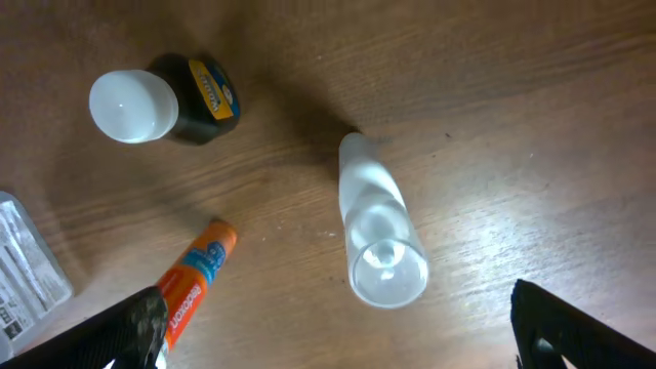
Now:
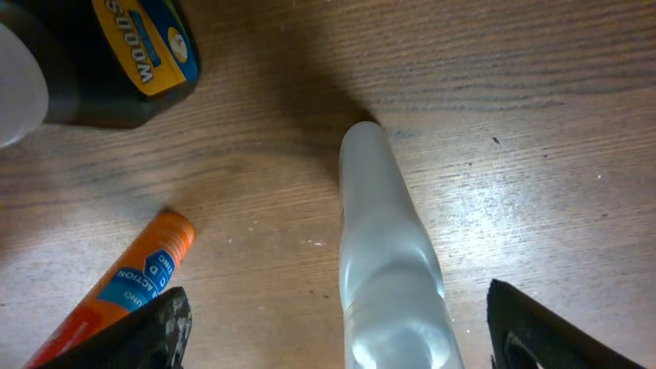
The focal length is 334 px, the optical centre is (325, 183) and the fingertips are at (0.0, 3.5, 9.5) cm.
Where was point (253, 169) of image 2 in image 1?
[278, 179]
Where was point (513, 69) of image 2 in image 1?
[447, 86]
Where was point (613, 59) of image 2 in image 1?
[513, 72]
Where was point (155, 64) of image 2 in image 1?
[218, 102]
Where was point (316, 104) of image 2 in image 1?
[318, 125]
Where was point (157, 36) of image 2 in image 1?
[218, 88]
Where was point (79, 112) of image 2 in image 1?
[184, 127]
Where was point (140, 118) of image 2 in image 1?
[209, 136]
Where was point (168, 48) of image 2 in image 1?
[223, 95]
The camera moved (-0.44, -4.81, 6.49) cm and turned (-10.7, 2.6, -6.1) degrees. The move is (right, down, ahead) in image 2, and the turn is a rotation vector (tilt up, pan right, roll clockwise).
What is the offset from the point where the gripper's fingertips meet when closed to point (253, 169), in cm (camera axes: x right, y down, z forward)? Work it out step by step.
Same point in image 1: (278, 179)
Lens distortion: small
Without the rotation = (278, 179) rotated by (10.7, -2.6, 6.1) degrees = (265, 110)
Disparity in y = 110 − 169 = -59 px
Pixels from centre = 110 − 183 = -73 px
Depth = (focal length × move down − pixels from centre × move ahead) ÷ disparity = (334 × (-4.81) − (-73) × 6.49) ÷ (-59) = (-1606.54 − (-473.77)) ÷ (-59) = -1132.77 ÷ (-59) = 19.2 cm
Right of the camera = (x − centre x) × depth ÷ focal length = (253 − 325) × 19.2 ÷ 334 = -4.1 cm
Down from the camera = (y − centre y) × depth ÷ focal length = (169 − 183) × 19.2 ÷ 334 = -0.8 cm
From the fingertips = (right, down, depth) − fingertips = (-4.1, -0.8, 19.2) − (0.0, 3.5, 9.5) = (-4.1, -4.3, 9.7) cm
Between the fingers? no
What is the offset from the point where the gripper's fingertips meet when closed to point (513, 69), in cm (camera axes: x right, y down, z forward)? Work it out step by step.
Same point in image 1: (447, 86)
Lens distortion: small
Without the rotation = (447, 86) rotated by (10.7, -2.6, 6.1) degrees = (452, 30)
Disparity in x = 452 − 513 = -61 px
Pixels from centre = 452 − 325 = 127 px
Depth = (focal length × move right − pixels from centre × move ahead) ÷ disparity = (334 × (-0.44) − 127 × 6.49) ÷ (-61) = (-146.96 − 824.23) ÷ (-61) = -971.19 ÷ (-61) = 15.9 cm
Right of the camera ≈ 9.1 cm
Down from the camera ≈ -5.5 cm
From the fingertips = (right, down, depth) − fingertips = (9.1, -5.5, 15.9) − (0.0, 3.5, 9.5) = (9.1, -9.0, 6.4) cm
Between the fingers? no
